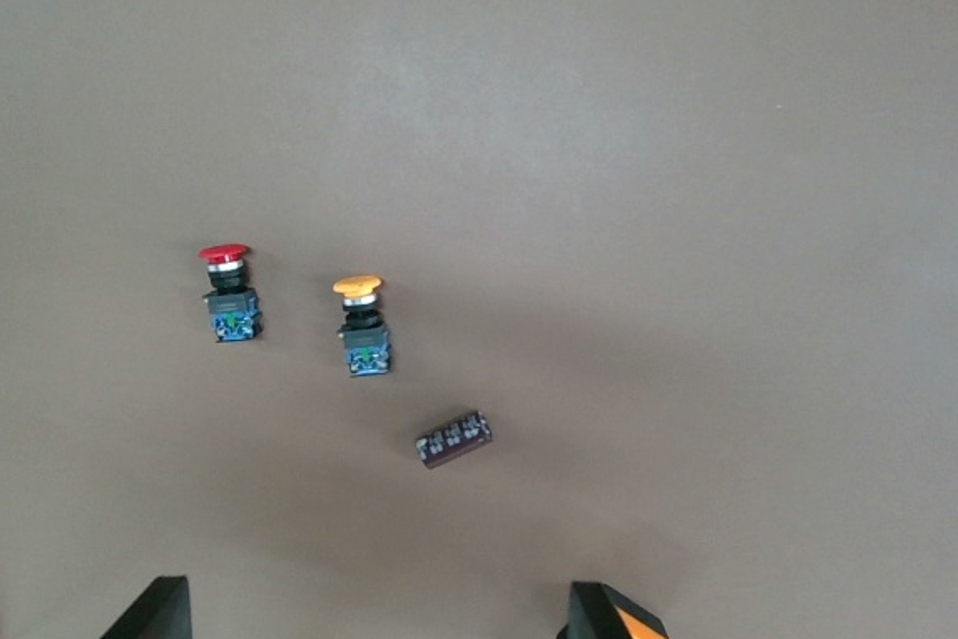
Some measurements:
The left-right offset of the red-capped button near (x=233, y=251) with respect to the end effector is 14.4 cm left.
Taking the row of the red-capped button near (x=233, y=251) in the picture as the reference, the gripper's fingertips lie below it.
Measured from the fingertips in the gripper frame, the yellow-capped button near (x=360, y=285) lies 4.1 cm left, 8.0 cm up and 36.8 cm forward.
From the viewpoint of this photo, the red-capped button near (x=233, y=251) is 52.4 cm away.
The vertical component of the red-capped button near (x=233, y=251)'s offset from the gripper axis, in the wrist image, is 10.7 cm up.
